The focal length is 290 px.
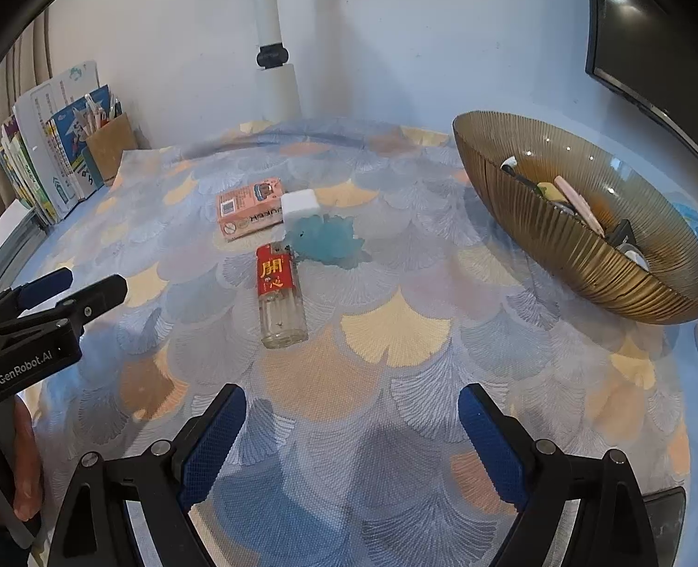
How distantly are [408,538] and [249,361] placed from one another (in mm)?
114

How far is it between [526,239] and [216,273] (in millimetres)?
199

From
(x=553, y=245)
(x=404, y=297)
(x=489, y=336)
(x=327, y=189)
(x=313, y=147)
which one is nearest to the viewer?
(x=553, y=245)

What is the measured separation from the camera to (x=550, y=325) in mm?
141

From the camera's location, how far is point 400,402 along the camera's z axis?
0.393ft

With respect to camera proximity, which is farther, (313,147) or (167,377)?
(313,147)

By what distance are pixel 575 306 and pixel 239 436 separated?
0.215 meters

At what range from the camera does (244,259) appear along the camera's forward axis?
19.2 cm

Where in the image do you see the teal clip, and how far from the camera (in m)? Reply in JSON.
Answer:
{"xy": [328, 244], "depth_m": 0.180}

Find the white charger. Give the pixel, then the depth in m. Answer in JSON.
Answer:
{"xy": [301, 204], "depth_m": 0.189}

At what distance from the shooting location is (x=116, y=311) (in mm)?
167

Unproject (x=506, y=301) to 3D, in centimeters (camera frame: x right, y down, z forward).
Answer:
(9.5, 0.9, 15.5)

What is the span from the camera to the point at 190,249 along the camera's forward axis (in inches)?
8.12

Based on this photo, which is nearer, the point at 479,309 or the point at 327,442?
the point at 327,442

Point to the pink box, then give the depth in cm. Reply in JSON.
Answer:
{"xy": [250, 207], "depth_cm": 20.4}

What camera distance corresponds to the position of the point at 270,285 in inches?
6.33

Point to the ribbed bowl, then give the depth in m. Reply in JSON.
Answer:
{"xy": [593, 258], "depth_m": 0.097}

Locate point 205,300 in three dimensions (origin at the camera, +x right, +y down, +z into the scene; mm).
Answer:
(-92, 9, 168)

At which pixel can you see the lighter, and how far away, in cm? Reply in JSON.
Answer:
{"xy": [279, 299], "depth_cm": 15.8}

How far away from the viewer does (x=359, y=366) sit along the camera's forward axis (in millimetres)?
134

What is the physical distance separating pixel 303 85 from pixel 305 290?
1.066ft

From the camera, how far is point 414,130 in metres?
0.289
